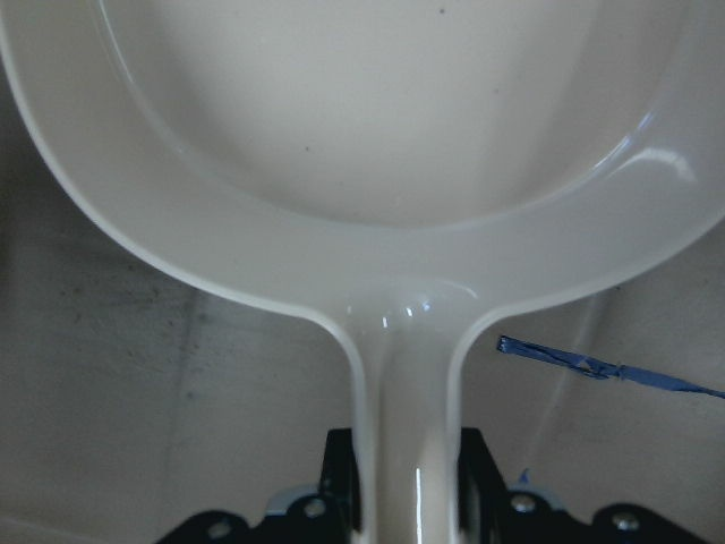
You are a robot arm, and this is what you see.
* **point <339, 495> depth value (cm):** 12
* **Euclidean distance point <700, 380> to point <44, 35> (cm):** 39
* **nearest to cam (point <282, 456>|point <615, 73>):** point <615, 73>
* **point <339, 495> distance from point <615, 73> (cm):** 16
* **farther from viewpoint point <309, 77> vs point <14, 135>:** point <14, 135>
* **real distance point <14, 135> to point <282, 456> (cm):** 27
